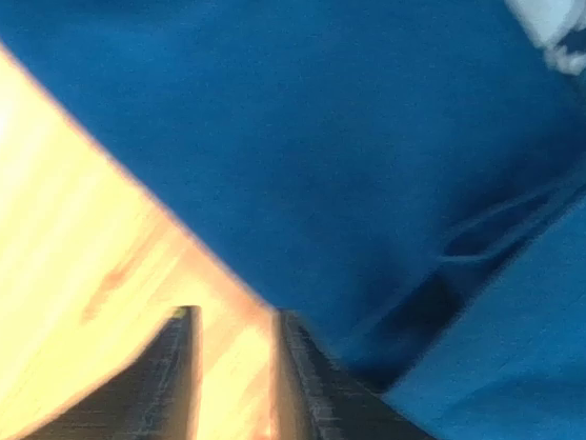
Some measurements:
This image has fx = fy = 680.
Please compute the straight-line distance between pixel column 387, row 378 and pixel column 218, row 85. I need it in cm.
approx. 9.5 centimeters

Along the viewing direction, how far away is pixel column 208, row 64 in cm?
approx. 19.3 centimeters

Pixel column 509, row 99 closer than pixel column 81, row 254? Reply YES or NO.
YES

If you measured straight from pixel column 249, row 81 to pixel column 81, row 254 with a ruler, what would you get in cm?
approx. 7.8 centimeters

In this picture, how far from the camera is pixel column 249, row 81 in cm?
approx. 19.0 centimeters

Give me the depth of pixel column 387, row 378. I need it in cm.
approx. 19.5 centimeters

How far does the camera sit from pixel column 397, row 384 in cm?
approx. 18.7 centimeters

